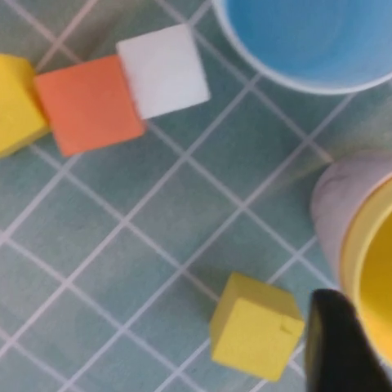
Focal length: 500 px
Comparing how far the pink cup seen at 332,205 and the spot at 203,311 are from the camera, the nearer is the pink cup seen at 332,205.
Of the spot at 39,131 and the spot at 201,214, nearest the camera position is the spot at 39,131.
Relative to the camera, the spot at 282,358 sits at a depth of two hundred thirty-nine millimetres.
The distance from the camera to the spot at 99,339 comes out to two hundred seventy-seven millimetres.
